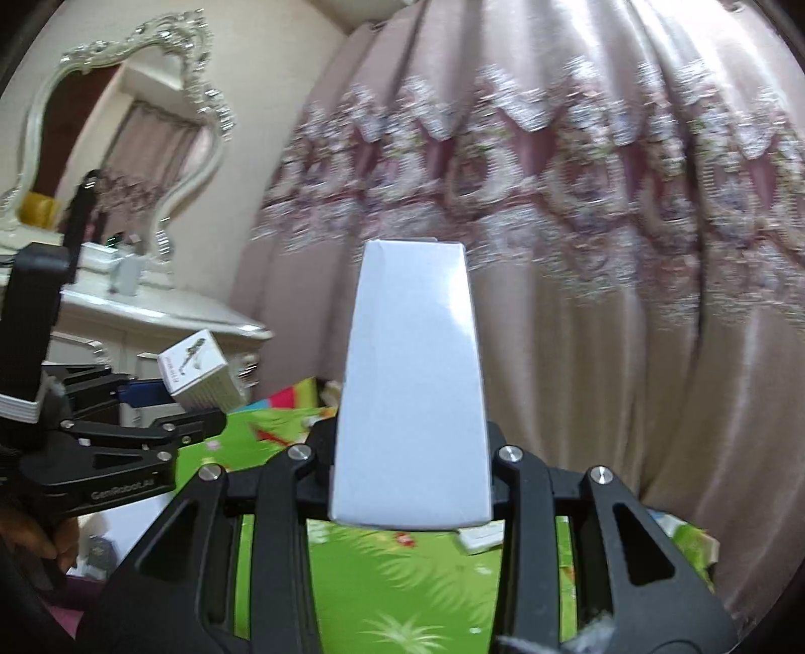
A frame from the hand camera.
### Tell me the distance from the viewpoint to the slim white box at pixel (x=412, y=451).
74 millimeters.

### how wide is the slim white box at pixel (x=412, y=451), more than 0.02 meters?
Yes.

